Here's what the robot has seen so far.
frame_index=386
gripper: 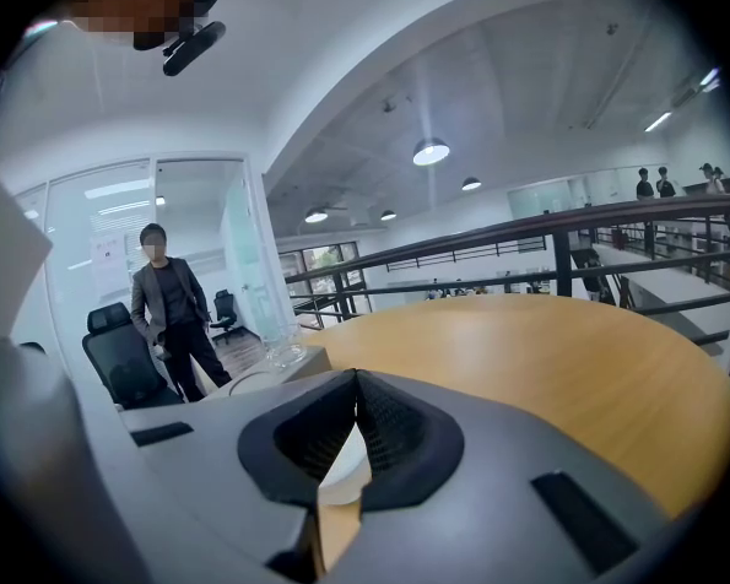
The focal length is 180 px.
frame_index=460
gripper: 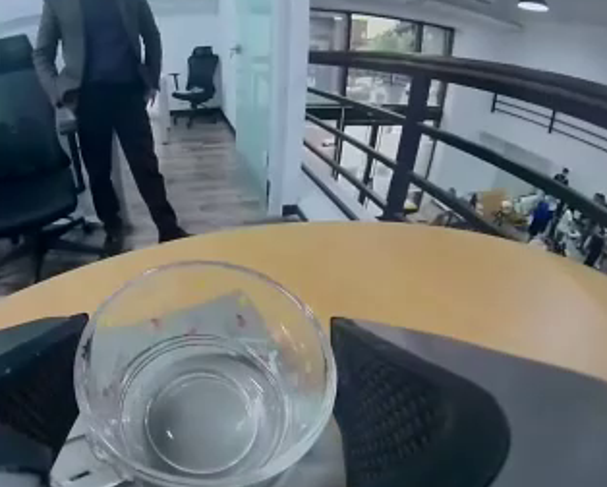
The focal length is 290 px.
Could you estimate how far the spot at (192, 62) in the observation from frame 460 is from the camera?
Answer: 10.6 ft
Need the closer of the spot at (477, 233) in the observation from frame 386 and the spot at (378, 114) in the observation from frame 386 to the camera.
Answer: the spot at (477, 233) in the observation from frame 386
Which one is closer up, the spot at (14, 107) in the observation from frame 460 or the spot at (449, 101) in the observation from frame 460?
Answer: the spot at (14, 107) in the observation from frame 460
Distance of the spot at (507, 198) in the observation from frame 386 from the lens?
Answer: 13.4 ft
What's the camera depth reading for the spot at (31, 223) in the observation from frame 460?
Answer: 2.6 ft
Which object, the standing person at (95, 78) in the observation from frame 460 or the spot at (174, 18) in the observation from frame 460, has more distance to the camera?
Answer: the spot at (174, 18) in the observation from frame 460
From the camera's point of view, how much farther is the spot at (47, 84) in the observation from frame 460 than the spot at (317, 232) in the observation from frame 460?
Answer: 1.2 ft
